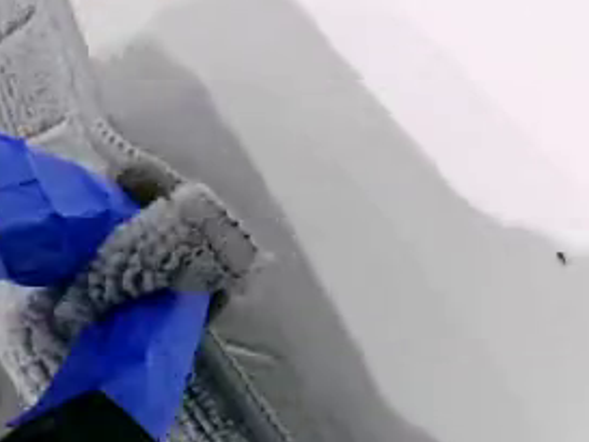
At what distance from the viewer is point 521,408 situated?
0.204 meters

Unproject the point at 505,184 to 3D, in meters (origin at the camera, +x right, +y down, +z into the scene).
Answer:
(0.042, -0.007, 0.193)

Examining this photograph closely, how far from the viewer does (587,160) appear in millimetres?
184

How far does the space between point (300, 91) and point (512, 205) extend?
0.170 feet

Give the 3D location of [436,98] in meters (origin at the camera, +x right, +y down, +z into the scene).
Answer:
(0.029, -0.025, 0.196)

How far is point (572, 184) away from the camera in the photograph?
0.612 ft

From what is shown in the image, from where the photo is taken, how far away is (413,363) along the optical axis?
0.214 metres

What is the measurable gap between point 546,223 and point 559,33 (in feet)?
0.120

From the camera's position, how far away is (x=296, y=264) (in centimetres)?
22.3

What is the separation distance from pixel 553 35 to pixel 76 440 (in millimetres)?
123

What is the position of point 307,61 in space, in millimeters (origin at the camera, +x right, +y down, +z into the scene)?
(3, -35, 209)

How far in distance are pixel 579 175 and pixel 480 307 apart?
35mm

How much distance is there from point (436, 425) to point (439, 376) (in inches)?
0.47

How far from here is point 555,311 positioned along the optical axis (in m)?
0.195

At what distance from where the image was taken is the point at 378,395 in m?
0.220

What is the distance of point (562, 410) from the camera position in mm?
200

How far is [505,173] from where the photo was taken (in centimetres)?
19.3

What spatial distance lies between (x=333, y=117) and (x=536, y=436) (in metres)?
0.078
